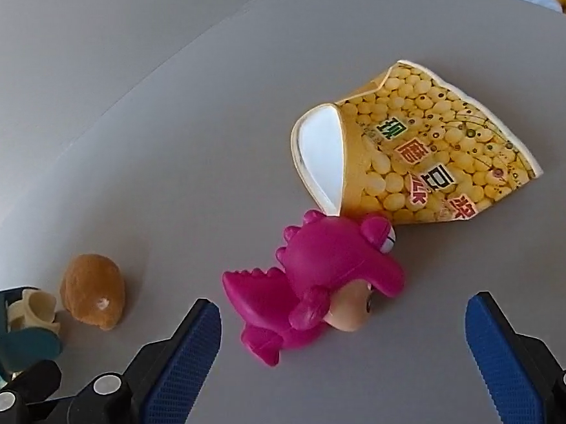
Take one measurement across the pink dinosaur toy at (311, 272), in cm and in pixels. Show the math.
Real size ≈ 3.8 cm
Endpoints: (291, 226), (335, 327)
Size in pixels = √((335 - 291)² + (327 - 226)²) = 110 px
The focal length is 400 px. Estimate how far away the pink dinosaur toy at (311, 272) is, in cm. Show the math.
Depth = focal length · real size / size in pixels = 400 · 3.8 / 110 = 13.8 cm
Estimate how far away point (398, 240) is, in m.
0.16
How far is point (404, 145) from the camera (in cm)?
17.4
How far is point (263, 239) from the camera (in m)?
0.18
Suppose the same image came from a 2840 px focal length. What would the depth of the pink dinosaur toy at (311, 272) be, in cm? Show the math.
Depth = focal length · real size / size in pixels = 2840 · 3.8 / 110 = 98.1 cm
